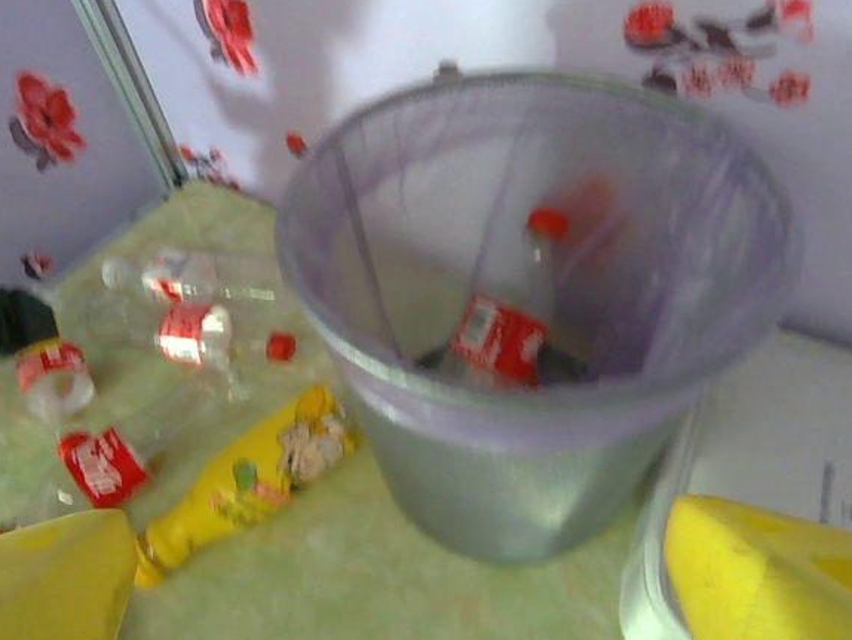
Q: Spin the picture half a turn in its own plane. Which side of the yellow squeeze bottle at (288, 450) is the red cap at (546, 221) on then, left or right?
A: left
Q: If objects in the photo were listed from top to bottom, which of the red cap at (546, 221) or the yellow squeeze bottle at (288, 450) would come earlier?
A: the red cap
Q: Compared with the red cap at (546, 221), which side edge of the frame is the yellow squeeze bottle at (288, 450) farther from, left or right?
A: right
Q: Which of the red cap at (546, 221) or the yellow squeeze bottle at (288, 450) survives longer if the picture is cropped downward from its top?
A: the yellow squeeze bottle
